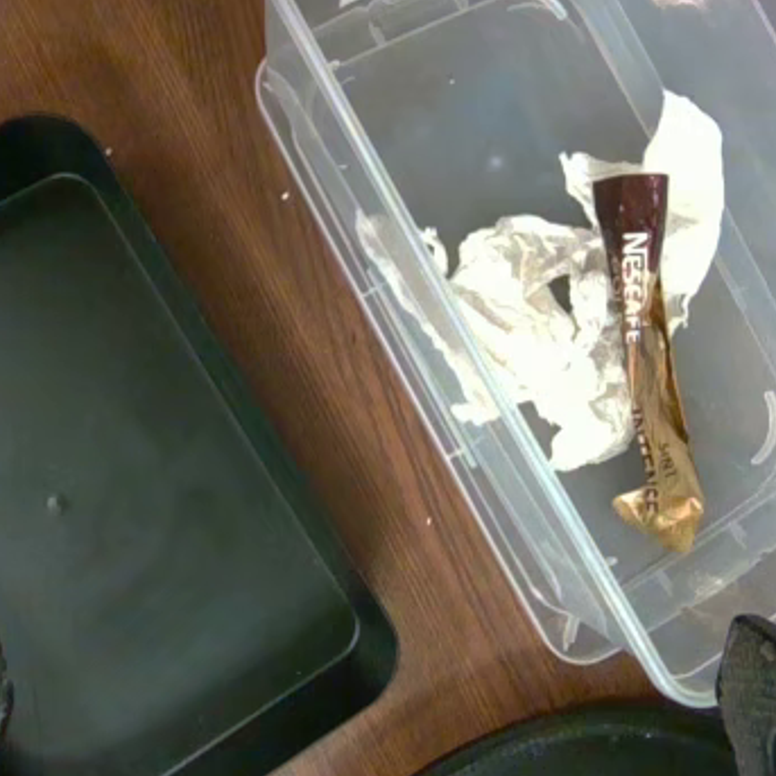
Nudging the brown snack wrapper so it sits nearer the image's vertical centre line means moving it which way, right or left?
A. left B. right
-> A
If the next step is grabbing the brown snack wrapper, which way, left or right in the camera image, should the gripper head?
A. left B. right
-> B
